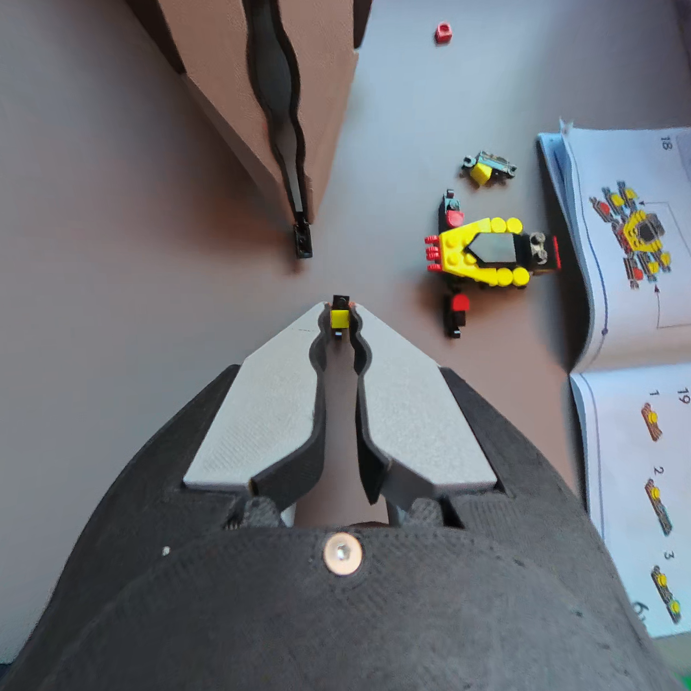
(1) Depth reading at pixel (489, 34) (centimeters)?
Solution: ~16.7 centimetres
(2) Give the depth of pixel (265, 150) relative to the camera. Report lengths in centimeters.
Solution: ~11.9 centimetres
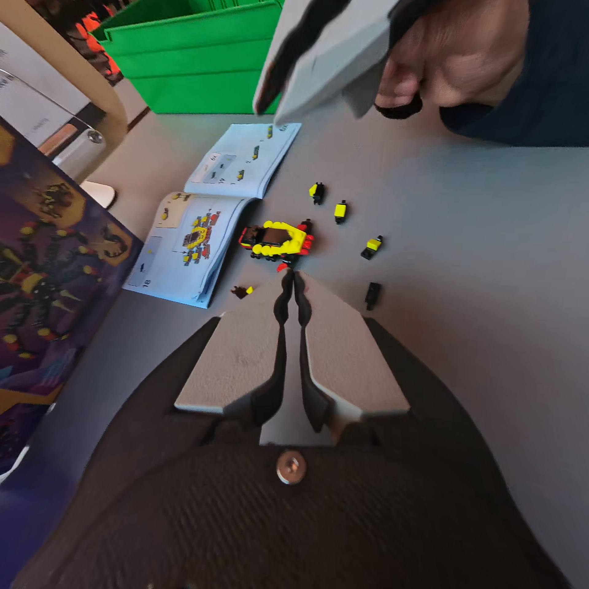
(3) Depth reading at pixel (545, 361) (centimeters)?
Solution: ~14.2 centimetres
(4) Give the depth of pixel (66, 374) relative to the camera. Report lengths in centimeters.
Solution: ~19.9 centimetres
